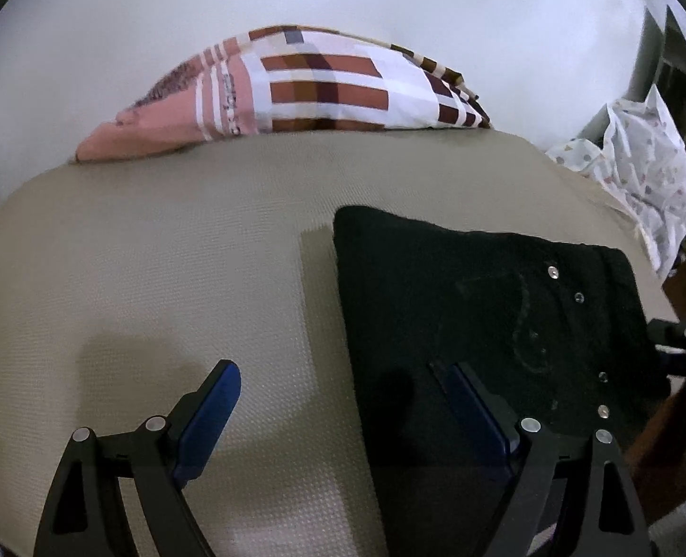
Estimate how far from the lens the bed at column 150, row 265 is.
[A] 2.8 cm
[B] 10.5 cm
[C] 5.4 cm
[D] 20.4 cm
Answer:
[D]
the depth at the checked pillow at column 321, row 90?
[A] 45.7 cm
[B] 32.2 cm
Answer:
[B]
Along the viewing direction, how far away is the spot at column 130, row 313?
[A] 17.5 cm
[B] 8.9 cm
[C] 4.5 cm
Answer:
[A]
